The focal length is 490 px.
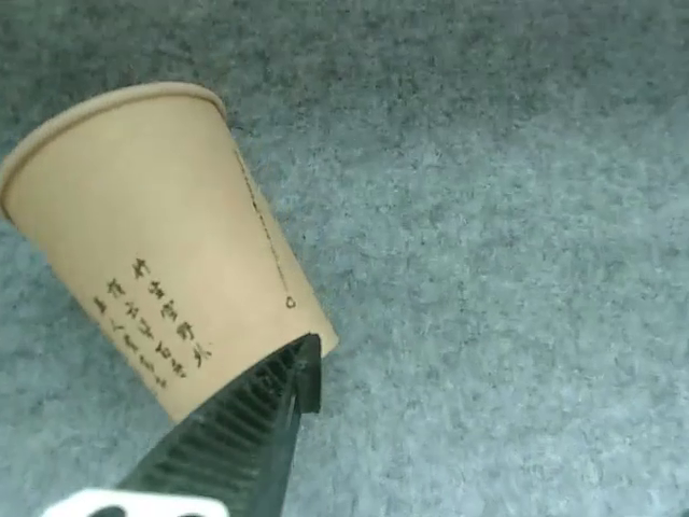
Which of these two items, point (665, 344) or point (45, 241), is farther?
point (665, 344)

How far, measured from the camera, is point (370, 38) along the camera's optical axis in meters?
0.231

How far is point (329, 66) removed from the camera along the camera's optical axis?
0.228 meters

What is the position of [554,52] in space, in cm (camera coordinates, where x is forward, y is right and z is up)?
(22.8, 10.0, 9.3)

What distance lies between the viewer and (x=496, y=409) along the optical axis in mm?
189

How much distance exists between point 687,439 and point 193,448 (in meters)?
0.192

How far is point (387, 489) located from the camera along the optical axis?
0.597 feet

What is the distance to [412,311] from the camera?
19.9 centimetres

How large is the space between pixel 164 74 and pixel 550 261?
0.188 metres

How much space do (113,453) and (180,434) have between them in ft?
0.368

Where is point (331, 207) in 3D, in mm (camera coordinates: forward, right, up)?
(209, -4, 19)

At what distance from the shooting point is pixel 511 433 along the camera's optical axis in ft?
0.614

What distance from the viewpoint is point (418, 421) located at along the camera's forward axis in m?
0.188

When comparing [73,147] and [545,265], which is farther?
[545,265]

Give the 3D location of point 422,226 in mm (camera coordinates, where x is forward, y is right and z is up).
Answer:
(208, 35, 11)

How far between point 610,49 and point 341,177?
14.1 cm

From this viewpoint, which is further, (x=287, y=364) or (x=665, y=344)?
(x=665, y=344)

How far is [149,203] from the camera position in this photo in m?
0.121

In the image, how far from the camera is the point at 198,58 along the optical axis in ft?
0.737

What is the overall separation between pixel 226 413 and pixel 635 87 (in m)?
0.229

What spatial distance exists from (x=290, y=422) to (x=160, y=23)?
7.95 inches
